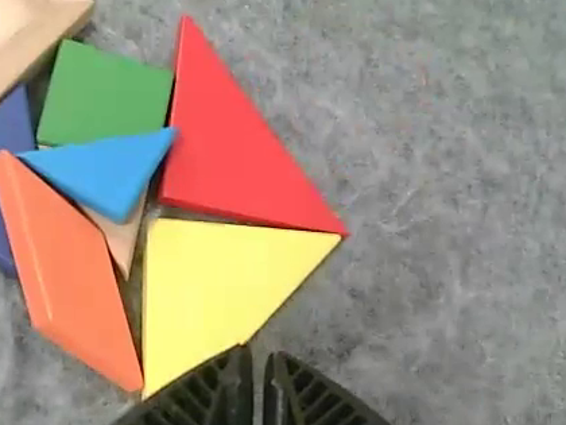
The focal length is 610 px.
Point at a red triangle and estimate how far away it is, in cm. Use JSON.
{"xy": [229, 143], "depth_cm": 20.2}
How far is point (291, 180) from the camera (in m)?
0.209
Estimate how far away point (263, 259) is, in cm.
20.1
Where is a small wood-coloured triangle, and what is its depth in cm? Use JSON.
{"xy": [124, 239], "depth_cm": 18.5}
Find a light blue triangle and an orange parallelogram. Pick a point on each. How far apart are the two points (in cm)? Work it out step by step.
Light blue triangle: pixel (103, 170), depth ≈ 17.7 cm
Orange parallelogram: pixel (62, 271), depth ≈ 16.5 cm
Gap across the image ≈ 3.0 cm
Depth gap = 17.7 − 16.5 = 1.2 cm
Distance = √(gap across the image² + depth gap²) = √(3.0² + 1.2²) = 3.2 cm
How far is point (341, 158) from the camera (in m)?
0.224
